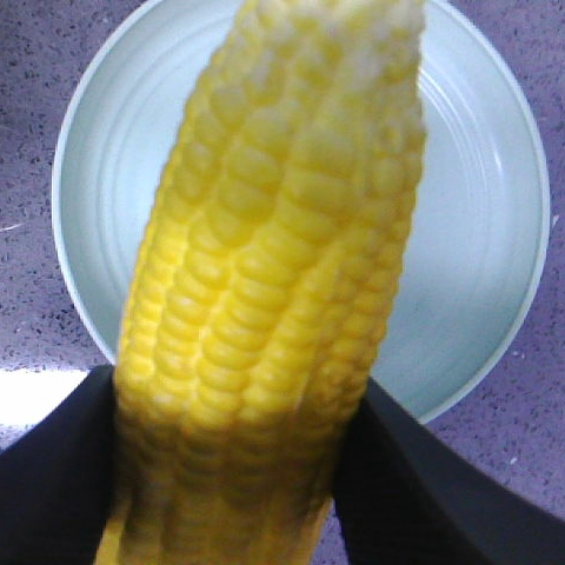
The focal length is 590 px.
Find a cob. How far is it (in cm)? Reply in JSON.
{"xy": [268, 270], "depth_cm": 8.2}
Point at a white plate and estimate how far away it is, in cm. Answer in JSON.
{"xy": [474, 256], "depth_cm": 25.0}
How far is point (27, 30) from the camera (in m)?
0.251
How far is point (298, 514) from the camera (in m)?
0.101
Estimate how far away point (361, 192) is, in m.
0.079
